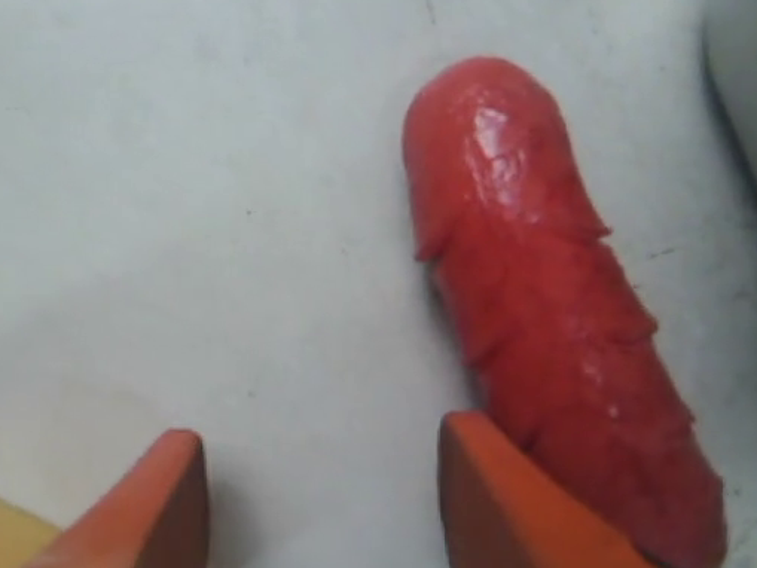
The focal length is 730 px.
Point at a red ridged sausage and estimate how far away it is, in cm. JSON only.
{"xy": [553, 326], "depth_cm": 10.7}
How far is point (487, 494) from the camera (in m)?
0.09
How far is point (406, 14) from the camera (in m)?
0.14
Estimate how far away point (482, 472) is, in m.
0.10
